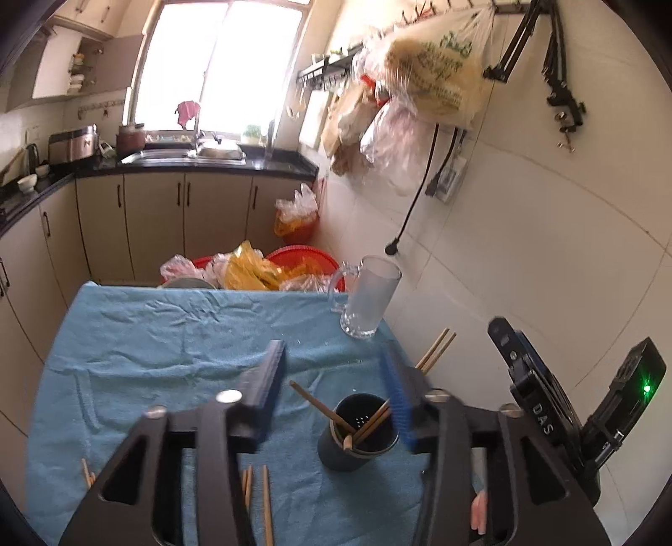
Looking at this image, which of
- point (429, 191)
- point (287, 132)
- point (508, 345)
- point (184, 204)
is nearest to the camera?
point (508, 345)

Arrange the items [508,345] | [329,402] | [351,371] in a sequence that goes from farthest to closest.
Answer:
[351,371] → [329,402] → [508,345]

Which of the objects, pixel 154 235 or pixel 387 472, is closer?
pixel 387 472

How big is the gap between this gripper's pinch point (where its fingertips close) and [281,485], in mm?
258

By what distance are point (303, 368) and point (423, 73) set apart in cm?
58.2

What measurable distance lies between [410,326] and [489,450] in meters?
0.623

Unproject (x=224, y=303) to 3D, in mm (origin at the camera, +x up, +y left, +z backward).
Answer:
(-46, 220, -485)

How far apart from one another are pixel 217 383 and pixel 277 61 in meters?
1.962

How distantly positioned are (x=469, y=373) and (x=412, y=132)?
58.8cm

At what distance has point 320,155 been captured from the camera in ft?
4.253

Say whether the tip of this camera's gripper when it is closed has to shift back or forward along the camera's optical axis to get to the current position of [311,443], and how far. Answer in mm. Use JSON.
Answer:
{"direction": "forward", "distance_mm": 177}

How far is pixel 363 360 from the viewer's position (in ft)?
1.530

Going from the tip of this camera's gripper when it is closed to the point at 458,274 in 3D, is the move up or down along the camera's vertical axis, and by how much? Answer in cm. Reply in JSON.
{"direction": "up", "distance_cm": 4.8}

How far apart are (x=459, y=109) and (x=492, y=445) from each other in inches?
21.25

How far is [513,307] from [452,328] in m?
0.164

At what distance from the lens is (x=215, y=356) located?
0.379m

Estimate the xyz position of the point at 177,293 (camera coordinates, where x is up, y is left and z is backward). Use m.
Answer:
(-0.028, 0.321, -0.461)

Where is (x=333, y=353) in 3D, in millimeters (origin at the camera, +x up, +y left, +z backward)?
(-134, 1, -457)

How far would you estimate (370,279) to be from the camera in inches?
17.92

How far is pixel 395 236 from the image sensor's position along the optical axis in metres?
0.729

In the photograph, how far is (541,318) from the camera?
1.109 feet

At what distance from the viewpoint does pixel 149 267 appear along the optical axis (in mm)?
1272

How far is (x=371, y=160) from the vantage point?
0.600 meters

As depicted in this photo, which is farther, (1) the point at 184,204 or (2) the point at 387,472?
(1) the point at 184,204

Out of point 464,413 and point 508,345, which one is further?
point 508,345

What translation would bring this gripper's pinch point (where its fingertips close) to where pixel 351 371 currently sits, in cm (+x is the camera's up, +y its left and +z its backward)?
(-12.7, -3.1, -30.4)

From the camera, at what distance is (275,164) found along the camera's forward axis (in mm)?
1354
